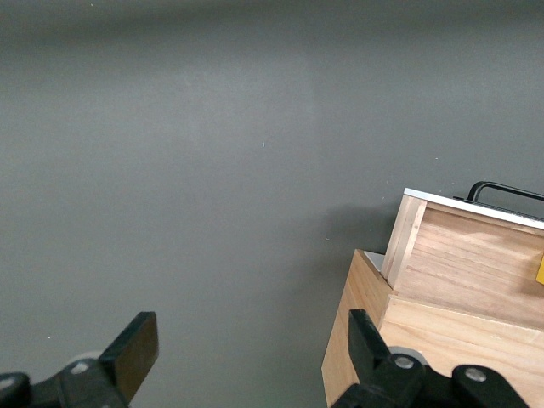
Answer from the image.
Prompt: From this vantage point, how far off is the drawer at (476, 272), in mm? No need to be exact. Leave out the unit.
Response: 478

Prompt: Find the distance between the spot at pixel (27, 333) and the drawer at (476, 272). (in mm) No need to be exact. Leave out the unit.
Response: 837

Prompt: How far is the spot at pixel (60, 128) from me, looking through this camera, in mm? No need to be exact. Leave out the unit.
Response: 589

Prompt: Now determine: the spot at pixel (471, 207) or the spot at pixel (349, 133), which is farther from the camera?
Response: spot at pixel (349, 133)

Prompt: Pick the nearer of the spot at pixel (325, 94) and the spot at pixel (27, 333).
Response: spot at pixel (325, 94)

